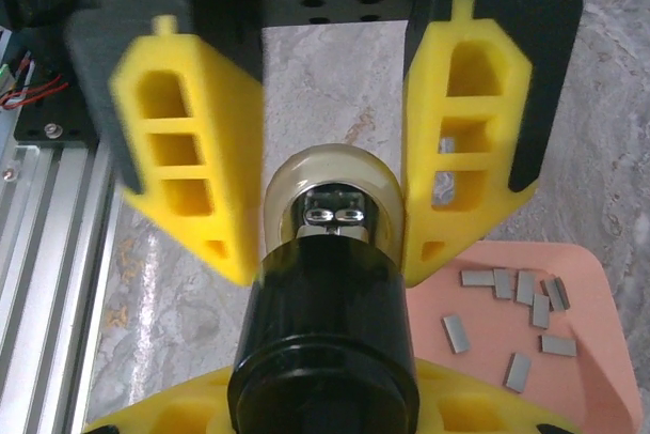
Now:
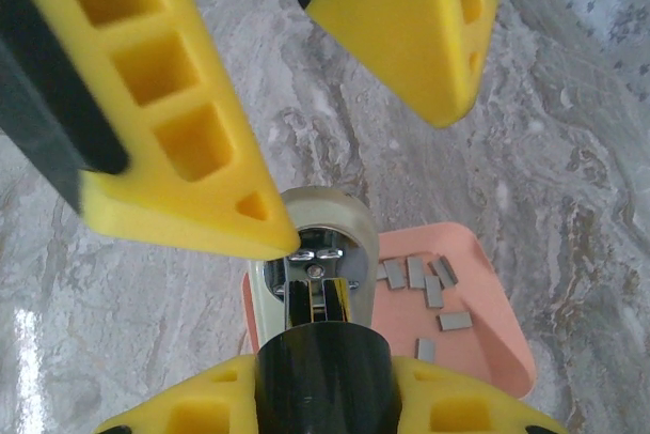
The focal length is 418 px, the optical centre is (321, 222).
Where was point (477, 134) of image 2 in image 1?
[626, 157]
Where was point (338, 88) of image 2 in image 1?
hidden
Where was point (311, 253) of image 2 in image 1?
moved
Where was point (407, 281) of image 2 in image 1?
[514, 294]
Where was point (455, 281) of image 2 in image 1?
[566, 306]
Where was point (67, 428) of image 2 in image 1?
[190, 345]
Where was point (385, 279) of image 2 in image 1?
[492, 287]
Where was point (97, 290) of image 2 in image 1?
hidden
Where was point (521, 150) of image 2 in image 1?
out of view
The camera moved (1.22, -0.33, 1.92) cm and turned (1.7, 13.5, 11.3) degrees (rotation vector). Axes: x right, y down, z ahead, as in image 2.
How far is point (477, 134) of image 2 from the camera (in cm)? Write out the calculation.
Same point in image 1: (626, 157)
Lens distortion: small
Without the rotation = (626, 157) rotated by (-1.7, -13.5, -11.3) degrees = (480, 135)
Parallax in x = 480 − 477 = 3 px, too small to triangulate
Estimated depth ≈ 42.8 cm
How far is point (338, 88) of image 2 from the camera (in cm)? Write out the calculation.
Same point in image 1: hidden, so can't triangulate
Estimated depth ≈ 42.3 cm
